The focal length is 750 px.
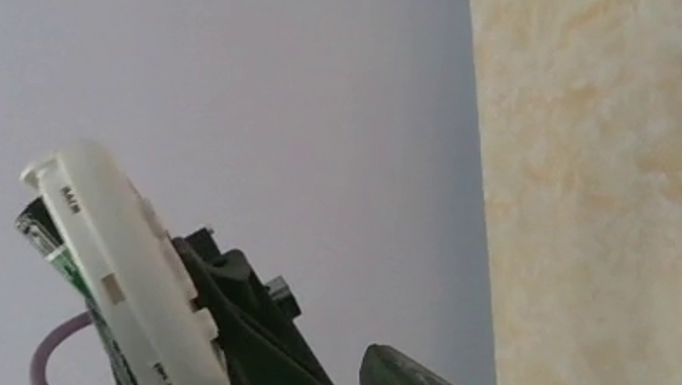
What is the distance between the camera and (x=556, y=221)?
1.936ft

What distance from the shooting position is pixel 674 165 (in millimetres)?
487

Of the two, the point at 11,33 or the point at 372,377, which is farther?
the point at 11,33

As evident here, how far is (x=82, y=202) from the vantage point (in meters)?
0.116

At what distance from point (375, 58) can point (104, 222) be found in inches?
24.83

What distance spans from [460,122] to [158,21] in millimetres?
297

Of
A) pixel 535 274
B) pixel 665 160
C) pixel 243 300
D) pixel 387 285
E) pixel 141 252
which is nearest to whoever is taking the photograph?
pixel 141 252

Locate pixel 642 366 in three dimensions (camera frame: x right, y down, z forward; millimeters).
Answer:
(186, 111, 510)

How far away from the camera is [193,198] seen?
66.0 centimetres

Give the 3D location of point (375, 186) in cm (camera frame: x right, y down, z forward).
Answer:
(2.8, -0.5, 71.7)

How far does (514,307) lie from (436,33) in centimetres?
27.1

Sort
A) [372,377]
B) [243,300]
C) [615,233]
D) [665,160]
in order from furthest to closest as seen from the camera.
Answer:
[615,233], [665,160], [243,300], [372,377]

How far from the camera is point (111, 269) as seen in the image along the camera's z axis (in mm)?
115

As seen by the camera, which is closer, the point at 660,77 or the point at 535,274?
the point at 660,77

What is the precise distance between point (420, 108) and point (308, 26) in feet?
0.427

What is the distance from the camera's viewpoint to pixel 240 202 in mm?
674

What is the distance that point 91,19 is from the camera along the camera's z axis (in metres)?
0.646

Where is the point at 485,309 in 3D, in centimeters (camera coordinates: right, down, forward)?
(13.1, 11.1, 73.9)

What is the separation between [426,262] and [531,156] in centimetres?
15.7

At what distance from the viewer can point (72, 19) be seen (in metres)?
0.640

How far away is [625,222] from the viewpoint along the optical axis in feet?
1.713

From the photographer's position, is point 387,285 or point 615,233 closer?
point 615,233

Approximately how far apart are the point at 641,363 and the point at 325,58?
370mm
